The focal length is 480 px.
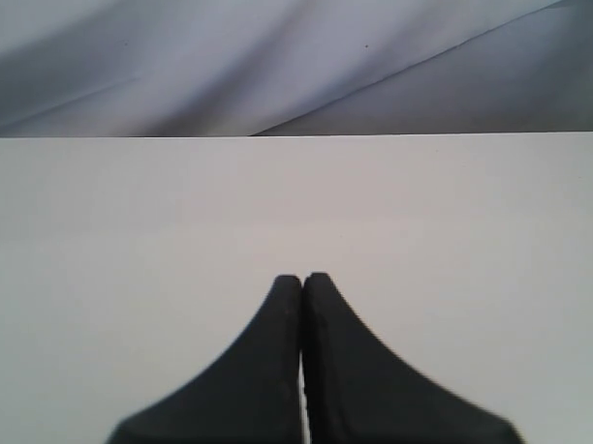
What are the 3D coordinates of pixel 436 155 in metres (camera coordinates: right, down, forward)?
(0.186, -0.089, 0.632)

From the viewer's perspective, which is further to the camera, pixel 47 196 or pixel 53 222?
pixel 47 196

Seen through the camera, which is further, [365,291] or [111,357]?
[365,291]

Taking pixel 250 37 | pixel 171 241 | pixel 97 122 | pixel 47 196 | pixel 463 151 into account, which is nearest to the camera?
pixel 171 241

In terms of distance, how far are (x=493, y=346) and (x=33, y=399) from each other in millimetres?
318

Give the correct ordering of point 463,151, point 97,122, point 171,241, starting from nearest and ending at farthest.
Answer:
point 171,241 → point 463,151 → point 97,122

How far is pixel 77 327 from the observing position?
0.372 m

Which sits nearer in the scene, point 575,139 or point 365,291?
point 365,291

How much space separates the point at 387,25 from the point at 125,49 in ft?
1.529

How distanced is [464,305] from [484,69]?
2.211 feet

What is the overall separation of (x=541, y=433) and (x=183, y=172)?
1.478ft

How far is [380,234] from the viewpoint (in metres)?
0.476

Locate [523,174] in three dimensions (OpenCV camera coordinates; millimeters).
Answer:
(277, -58, 584)

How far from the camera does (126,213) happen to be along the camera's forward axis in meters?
0.508

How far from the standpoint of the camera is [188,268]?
1.415 ft

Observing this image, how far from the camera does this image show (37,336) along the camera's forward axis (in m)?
0.365

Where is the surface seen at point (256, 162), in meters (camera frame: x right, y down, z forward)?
(-0.052, -0.076, 0.612)

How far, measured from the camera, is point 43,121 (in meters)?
0.902

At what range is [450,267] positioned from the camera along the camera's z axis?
17.02 inches

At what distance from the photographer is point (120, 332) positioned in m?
0.368

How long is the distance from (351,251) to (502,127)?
694mm

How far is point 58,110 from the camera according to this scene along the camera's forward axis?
89.0 centimetres

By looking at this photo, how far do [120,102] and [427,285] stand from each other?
2.314 ft
